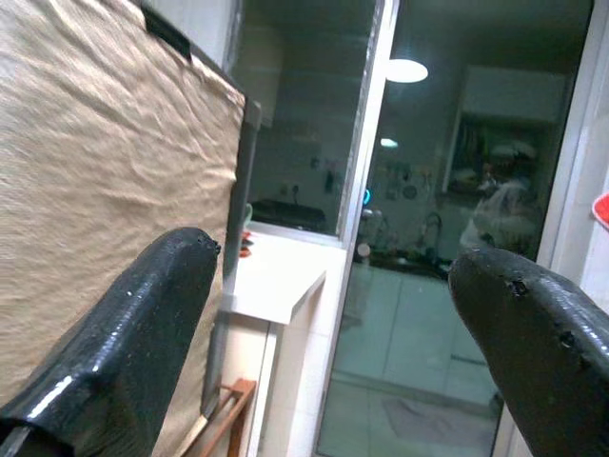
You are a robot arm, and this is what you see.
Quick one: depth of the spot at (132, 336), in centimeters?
Roughly 6.0 cm from the viewpoint.
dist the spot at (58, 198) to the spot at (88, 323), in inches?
My estimate is 8.5 in.
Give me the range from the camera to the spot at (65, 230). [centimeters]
Close to 24.5 cm.
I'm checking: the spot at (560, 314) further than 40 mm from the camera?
yes
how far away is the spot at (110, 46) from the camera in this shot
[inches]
That's 10.1 in.
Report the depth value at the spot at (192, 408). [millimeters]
About 482 mm from the camera.
